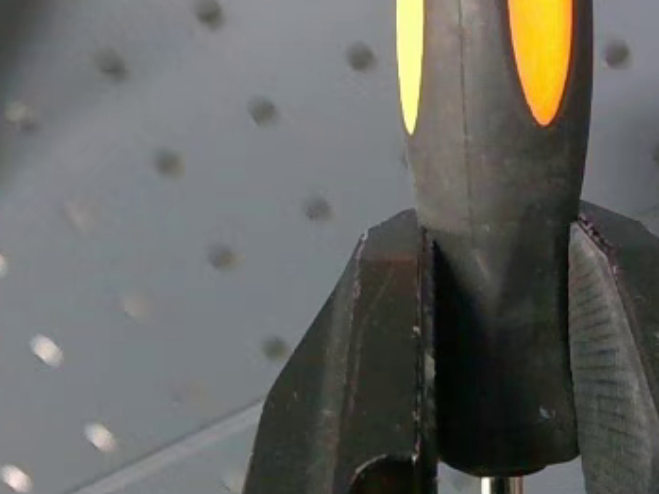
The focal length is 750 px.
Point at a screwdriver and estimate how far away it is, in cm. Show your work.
Pixel: (493, 68)
Endpoints: (416, 194), (578, 194)
Span in the image = 578 - 416 = 162 px
Real span ~ 1.9 cm
Depth = focal length * real span / span in the image = 750 * 1.9 / 162 = 8.8 cm
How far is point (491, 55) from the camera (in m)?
0.082
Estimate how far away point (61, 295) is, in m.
0.185
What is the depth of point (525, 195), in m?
0.082
